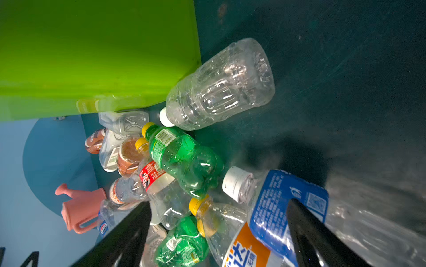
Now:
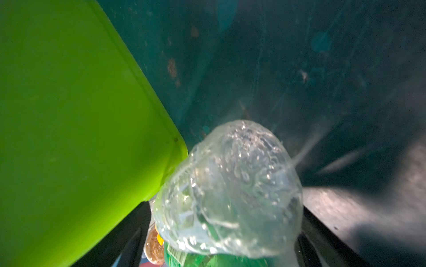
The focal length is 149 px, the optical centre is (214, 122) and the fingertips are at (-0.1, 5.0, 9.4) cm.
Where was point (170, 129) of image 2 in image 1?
[197, 53]
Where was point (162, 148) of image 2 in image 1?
[188, 61]
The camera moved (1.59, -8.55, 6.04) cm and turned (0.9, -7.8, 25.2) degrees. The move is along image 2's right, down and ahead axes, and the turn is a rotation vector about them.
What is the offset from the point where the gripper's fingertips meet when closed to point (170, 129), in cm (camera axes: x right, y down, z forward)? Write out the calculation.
Match in image 1: (197, 53)
Lens distortion: small, but non-square pixels can throw off triangulation
Estimated depth: about 16.7 cm
Right of the camera = (x - centre x) * depth / focal length = (170 - 214) * 16.7 / 149 = -4.9 cm
Down from the camera = (y - centre y) * depth / focal length = (129 - 122) * 16.7 / 149 = 0.8 cm
Offset = (right, down, depth) - fingertips = (-4.9, 0.8, 16.7) - (-0.1, 5.0, 9.4) = (-4.8, -4.2, 7.3) cm
Would the fingertips close on that exact spot? no
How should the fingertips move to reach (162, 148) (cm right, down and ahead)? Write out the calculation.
Match in image 1: (188, 61)
Lens distortion: small, but non-square pixels can throw off triangulation
Estimated depth: about 15.5 cm
Right of the camera: about -5.4 cm
Down from the camera: about 2.5 cm
Offset = (right, down, depth) - fingertips = (-5.4, 2.5, 15.5) - (-0.1, 5.0, 9.4) = (-5.3, -2.5, 6.1) cm
Would the fingertips close on that exact spot? no
